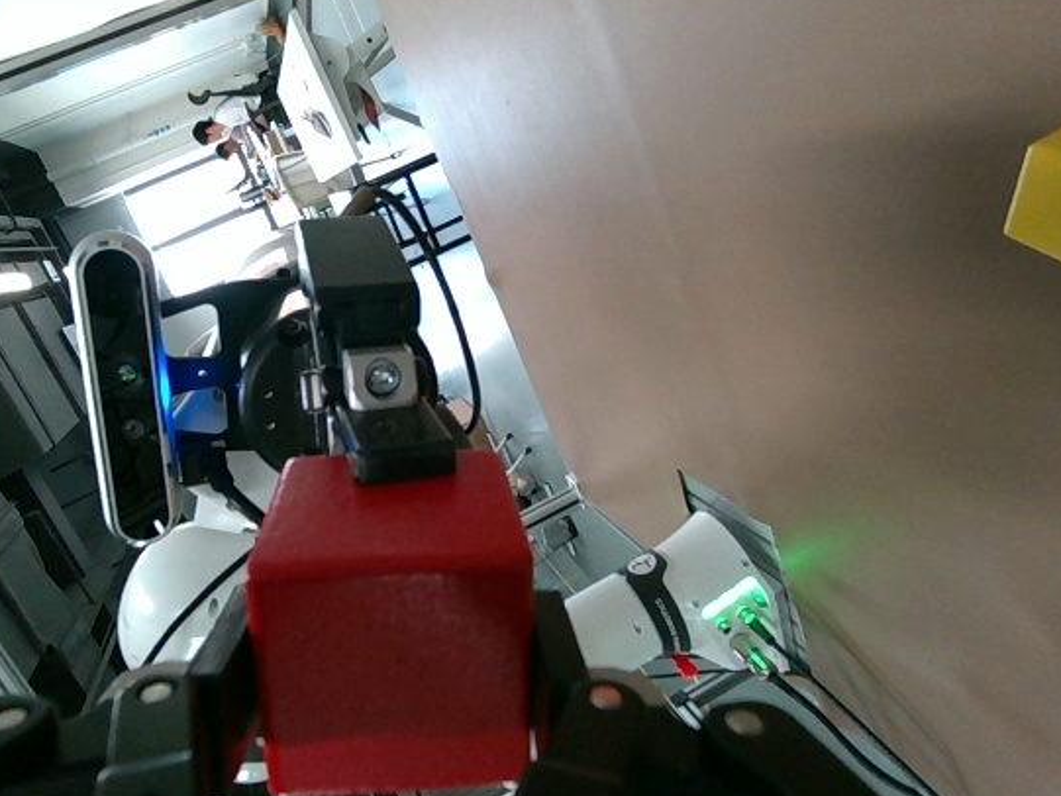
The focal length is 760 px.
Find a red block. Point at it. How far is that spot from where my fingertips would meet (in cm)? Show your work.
Where the fingertips would meet: pixel (406, 628), depth ≈ 16.4 cm
Red block: pixel (393, 589), depth ≈ 13.0 cm
Ahead = object depth - fingertip depth = 13.0 - 16.4 = -3.4 cm
Right of the fingertips ≈ 0.0 cm
Down from the fingertips ≈ -1.9 cm
Distance = √(ahead² + right² + down²) = √((-3.4)² + 0.0² + (-1.9)²) = 3.9 cm
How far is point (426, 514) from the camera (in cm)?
14.4
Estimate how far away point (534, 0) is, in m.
0.804
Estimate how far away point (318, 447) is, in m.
0.306
